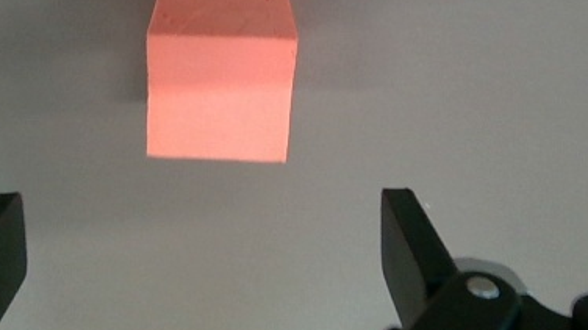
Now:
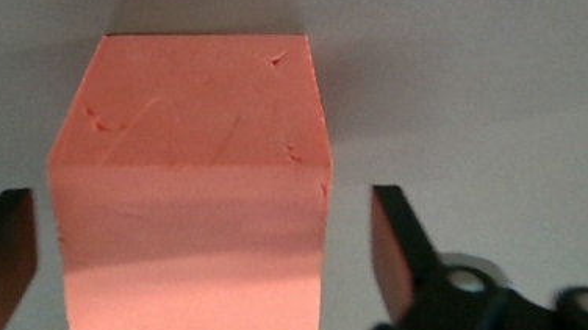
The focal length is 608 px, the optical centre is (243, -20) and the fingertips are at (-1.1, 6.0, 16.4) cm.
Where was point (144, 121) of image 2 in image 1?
[195, 19]
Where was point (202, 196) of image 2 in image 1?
[228, 53]
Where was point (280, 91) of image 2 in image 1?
[270, 10]
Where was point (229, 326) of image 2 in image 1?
[238, 134]
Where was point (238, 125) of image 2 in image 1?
[247, 22]
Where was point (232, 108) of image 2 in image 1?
[243, 16]
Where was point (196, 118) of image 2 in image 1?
[224, 19]
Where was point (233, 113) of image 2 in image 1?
[244, 17]
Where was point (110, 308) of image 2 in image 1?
[172, 123]
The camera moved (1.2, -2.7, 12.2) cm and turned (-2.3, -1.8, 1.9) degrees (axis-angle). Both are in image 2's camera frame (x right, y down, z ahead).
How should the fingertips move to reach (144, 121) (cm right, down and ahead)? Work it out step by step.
Same point in image 1: (195, 19)
Lens distortion: small
Without the rotation = (195, 19) rotated by (2.3, 1.8, -1.9) degrees = (215, -4)
Disparity in y = -4 − 121 = -125 px
Pixels from centre = -4 − (-20) = 16 px
Depth = (focal length × move down − pixels from centre × move ahead) ÷ disparity = (608 × (-2.7) − 16 × 12.2) ÷ (-125) = (-1641.6 − 195.2) ÷ (-125) = -1836.8 ÷ (-125) = 14.7 cm
Right of the camera = (x − centre x) × depth ÷ focal length = (144 − 243) × 14.7 ÷ 608 = -2.4 cm
Down from the camera = (y − centre y) × depth ÷ focal length = (121 − (-20)) × 14.7 ÷ 608 = 3.4 cm
Offset = (right, down, depth) − fingertips = (-2.4, 3.4, 14.7) − (-1.1, 6.0, 16.4) = (-1.3, -2.6, -1.7) cm
Would the fingertips close on that exact spot? no
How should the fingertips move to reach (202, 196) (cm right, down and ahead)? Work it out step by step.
Same point in image 1: (228, 53)
Lens distortion: small
Without the rotation = (228, 53) rotated by (2.3, 1.8, -1.9) degrees = (249, 28)
Disparity in y = 28 − 196 = -168 px
Pixels from centre = 28 − (-20) = 48 px
Depth = (focal length × move down − pixels from centre × move ahead) ÷ disparity = (608 × (-2.7) − 48 × 12.2) ÷ (-168) = (-1641.6 − 585.6) ÷ (-168) = -2227.2 ÷ (-168) = 13.3 cm
Right of the camera = (x − centre x) × depth ÷ focal length = (202 − 243) × 13.3 ÷ 608 = -0.9 cm
Down from the camera = (y − centre y) × depth ÷ focal length = (196 − (-20)) × 13.3 ÷ 608 = 4.7 cm
Offset = (right, down, depth) − fingertips = (-0.9, 4.7, 13.3) − (-1.1, 6.0, 16.4) = (0.2, -1.3, -3.1) cm
Would the fingertips close on that exact spot? maybe
